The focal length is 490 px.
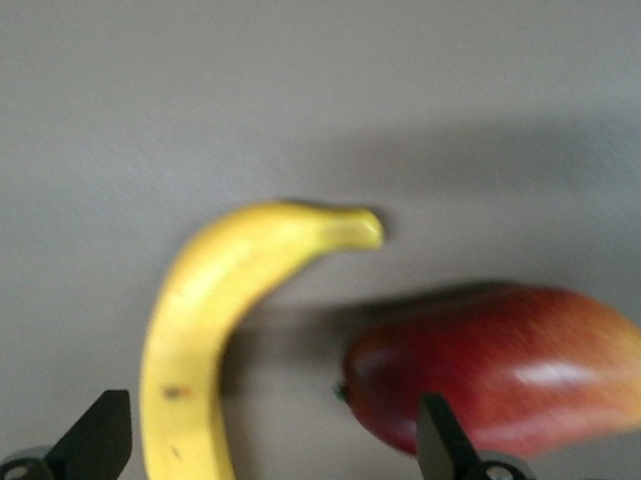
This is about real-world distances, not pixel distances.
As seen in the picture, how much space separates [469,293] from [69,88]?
21.1 centimetres

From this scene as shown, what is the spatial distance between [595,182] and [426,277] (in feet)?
0.269

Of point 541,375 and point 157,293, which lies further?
point 157,293

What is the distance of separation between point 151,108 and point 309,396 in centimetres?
15.7

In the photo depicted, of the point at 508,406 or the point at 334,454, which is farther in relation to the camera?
the point at 334,454

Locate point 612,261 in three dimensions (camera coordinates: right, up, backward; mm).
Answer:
(127, -10, -215)

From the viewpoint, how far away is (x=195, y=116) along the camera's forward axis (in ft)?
0.735

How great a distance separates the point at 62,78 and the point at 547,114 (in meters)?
0.223

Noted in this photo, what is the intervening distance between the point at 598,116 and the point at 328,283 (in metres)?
0.137

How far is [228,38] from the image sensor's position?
0.218 meters

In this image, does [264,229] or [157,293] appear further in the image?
[157,293]

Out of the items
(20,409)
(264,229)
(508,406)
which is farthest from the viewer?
(20,409)

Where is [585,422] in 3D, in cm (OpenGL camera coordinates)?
(9.4, -6.5, -17.7)

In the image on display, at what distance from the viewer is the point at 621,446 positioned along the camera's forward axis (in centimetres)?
22.6

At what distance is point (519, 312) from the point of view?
0.182m

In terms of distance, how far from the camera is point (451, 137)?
21.5 cm

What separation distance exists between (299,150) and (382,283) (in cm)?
7.2

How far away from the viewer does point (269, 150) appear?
0.733 feet

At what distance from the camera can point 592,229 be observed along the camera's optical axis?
21.4cm

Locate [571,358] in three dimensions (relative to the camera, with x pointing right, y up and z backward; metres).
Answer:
(0.088, -0.042, -0.173)

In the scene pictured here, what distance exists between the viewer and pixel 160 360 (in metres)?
0.201

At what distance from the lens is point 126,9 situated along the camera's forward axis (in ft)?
0.723

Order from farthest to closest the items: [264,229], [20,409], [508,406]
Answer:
[20,409] > [264,229] > [508,406]
